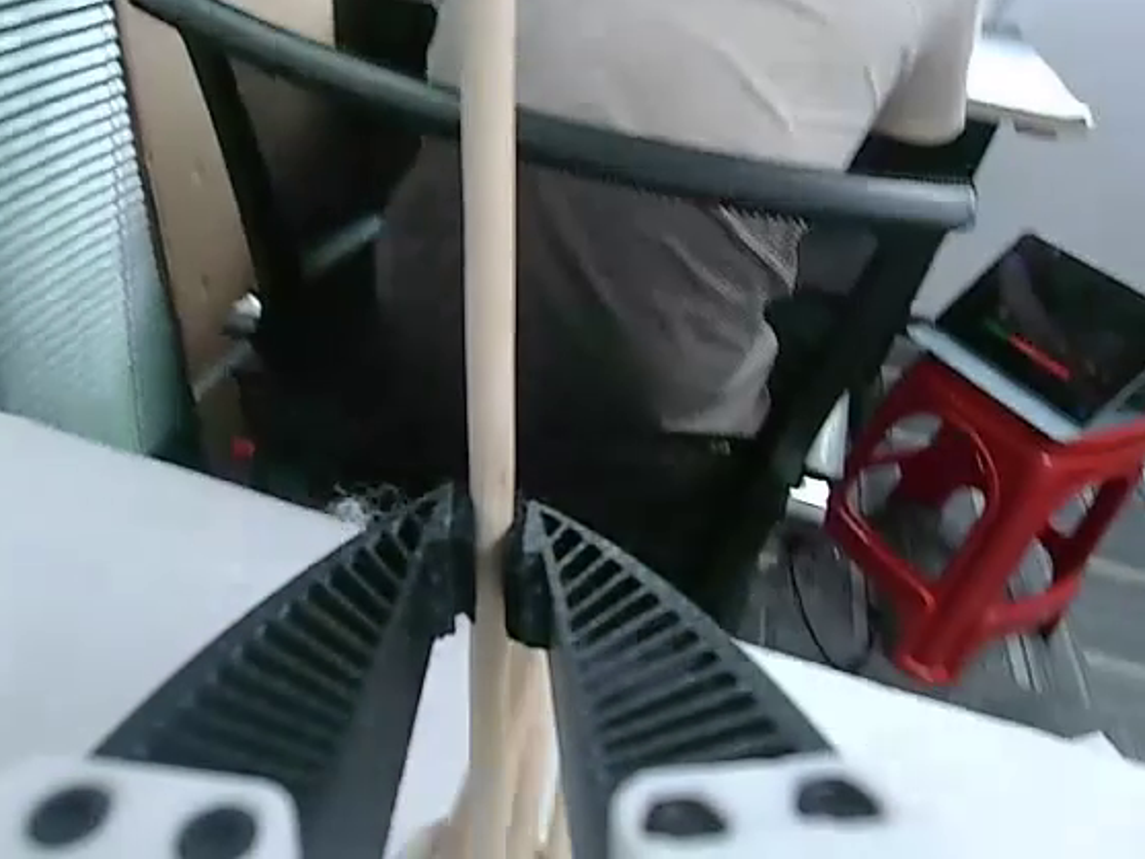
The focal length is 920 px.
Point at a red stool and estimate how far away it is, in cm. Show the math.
Position in the image: (987, 449)
Opposite edges: (858, 444), (1083, 567)
Apparent span = sqrt((1083 - 858)^2 + (567 - 444)^2) = 256 px
Real span ≈ 37.7 cm
Depth = focal length * real span / apparent span = 920 * 37.7 / 256 = 135.5 cm
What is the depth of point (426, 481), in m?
0.75
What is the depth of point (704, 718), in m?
0.09
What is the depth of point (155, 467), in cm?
47.9
